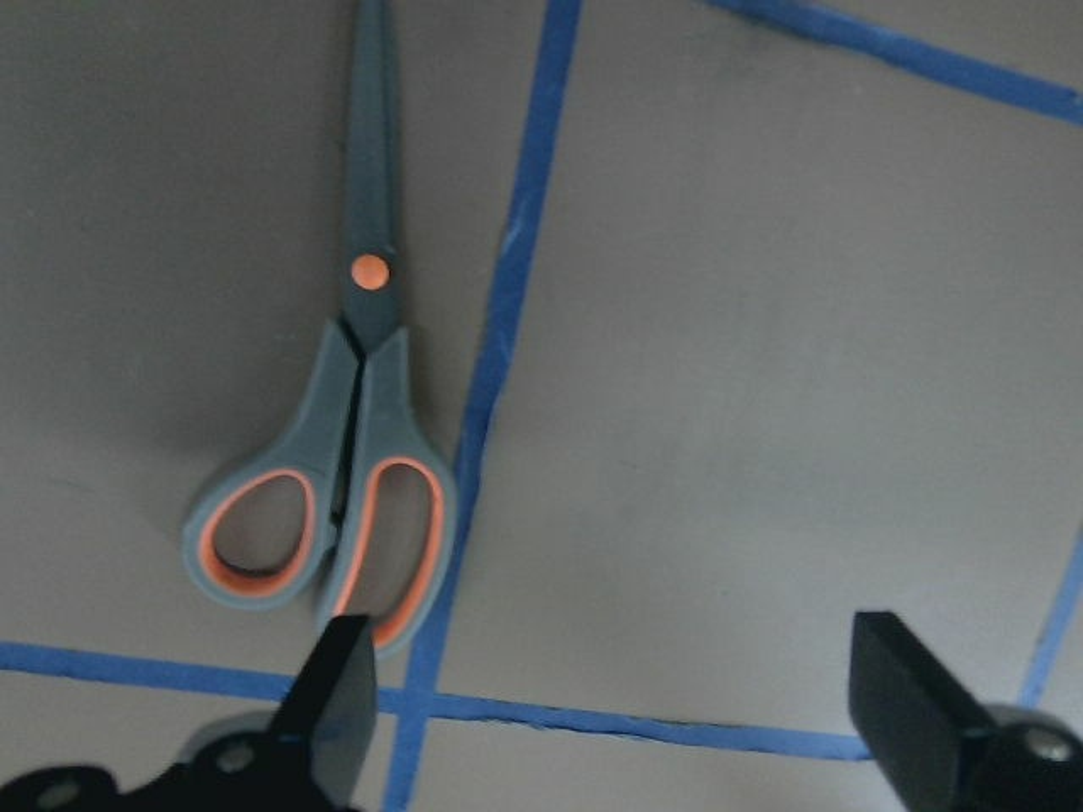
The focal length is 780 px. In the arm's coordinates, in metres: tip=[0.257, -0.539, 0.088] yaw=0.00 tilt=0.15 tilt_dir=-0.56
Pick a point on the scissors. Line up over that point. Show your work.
Scissors: pixel (356, 430)
Spot straight below the gripper: (547, 532)
Gap right in the image ~ -0.057 m
Gap up in the image ~ 0.038 m
Image right, in the arm's axes = (cos(yaw), sin(yaw)) = (cos(0.00), sin(0.00)) = (1.000, 0.000)
Image up, in the arm's axes = (-sin(yaw), cos(yaw)) = (0.000, 1.000)
Move = gap right * image right + gap up * image up = -0.057 * (1.000, 0.000) + 0.038 * (0.000, 1.000) = (-0.057, 0.038) m
Goal = tip + move = (0.257, -0.539) + (-0.057, 0.038) = (0.200, -0.501) m
Length of the move = sqrt((-0.057)**2 + 0.038**2) = 0.069 m
Already lined up (within 0.02 m)? 0.069 >= 0.02, so no
